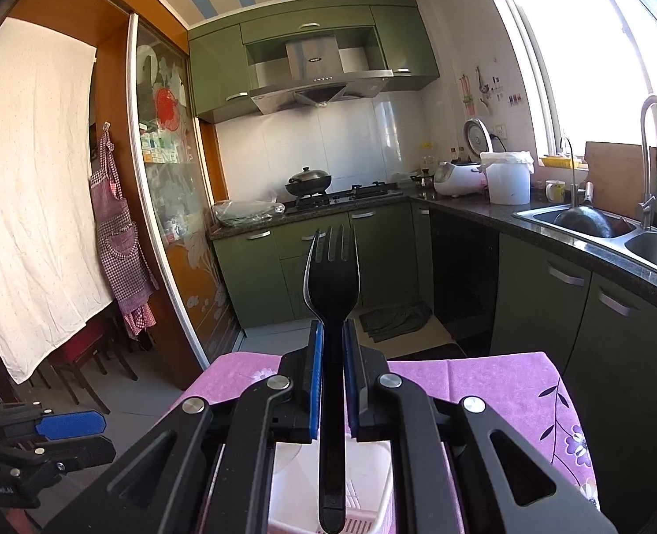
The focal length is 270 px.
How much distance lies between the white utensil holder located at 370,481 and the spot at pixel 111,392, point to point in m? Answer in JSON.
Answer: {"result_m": 2.078}
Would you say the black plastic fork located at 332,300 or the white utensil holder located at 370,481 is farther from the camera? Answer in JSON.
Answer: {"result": "white utensil holder"}
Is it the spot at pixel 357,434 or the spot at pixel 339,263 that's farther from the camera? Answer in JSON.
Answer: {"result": "spot at pixel 339,263"}
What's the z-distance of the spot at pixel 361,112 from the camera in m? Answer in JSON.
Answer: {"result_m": 1.908}
